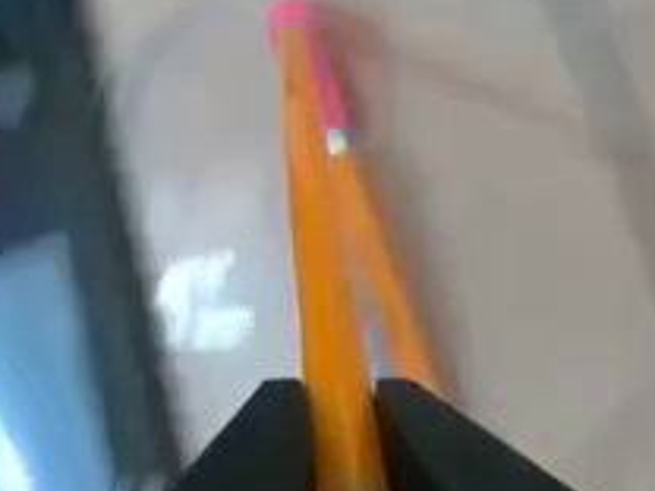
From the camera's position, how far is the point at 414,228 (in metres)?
0.26

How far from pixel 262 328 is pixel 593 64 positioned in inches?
4.51

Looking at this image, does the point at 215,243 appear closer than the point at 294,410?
No

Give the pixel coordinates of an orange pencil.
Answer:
[329, 243]

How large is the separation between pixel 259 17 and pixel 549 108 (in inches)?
3.28

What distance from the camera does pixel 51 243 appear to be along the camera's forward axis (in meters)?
0.31

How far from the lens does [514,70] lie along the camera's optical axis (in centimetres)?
24.0

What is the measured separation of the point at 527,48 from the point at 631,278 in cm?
5.7

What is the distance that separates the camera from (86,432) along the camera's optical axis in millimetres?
314

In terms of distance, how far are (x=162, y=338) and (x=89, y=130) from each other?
66 mm

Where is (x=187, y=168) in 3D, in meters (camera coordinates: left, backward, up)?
(0.041, -0.293, 0.022)

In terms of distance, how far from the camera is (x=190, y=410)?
30.5cm

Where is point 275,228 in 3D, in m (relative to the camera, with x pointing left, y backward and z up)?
(0.015, -0.280, 0.005)

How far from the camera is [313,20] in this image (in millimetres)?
263

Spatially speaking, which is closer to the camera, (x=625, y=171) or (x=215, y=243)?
(x=625, y=171)

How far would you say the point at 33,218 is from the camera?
0.31 meters

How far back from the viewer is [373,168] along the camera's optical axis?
262 millimetres
